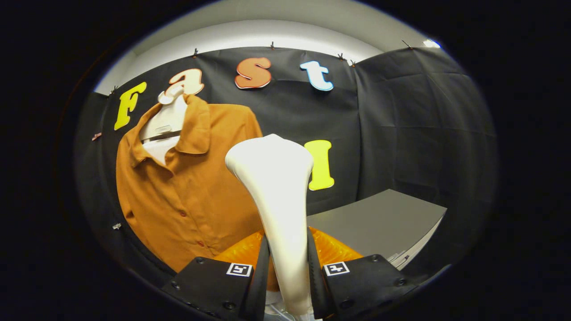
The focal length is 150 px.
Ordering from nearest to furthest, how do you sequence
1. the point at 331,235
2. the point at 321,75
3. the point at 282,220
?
the point at 282,220
the point at 331,235
the point at 321,75

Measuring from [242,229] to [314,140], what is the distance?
2.144ft

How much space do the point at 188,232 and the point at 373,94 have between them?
1.21 m

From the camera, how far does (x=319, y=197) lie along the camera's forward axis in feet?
2.79

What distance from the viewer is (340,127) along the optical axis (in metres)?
0.82

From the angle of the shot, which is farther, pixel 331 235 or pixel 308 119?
pixel 308 119

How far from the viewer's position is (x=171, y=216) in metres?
0.23

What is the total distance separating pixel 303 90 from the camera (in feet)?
2.36

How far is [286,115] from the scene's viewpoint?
71.8 cm

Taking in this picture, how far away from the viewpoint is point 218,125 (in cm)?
26.3

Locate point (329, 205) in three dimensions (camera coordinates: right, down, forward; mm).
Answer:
(260, 285, 883)

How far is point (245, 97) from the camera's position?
64.0cm

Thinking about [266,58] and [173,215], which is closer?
[173,215]

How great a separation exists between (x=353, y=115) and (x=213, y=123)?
86.9cm

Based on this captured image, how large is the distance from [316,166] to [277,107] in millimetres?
424

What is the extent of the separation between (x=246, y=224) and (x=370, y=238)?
30.5 centimetres

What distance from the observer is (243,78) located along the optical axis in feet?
2.01

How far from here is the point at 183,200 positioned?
9.28 inches

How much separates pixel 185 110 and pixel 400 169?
104.9cm

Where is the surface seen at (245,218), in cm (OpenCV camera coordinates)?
(-8.8, 12.1, 26.9)

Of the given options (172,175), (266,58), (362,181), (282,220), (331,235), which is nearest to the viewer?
(282,220)

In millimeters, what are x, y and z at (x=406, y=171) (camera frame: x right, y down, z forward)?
(716, 34, 681)

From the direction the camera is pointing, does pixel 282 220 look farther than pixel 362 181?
No
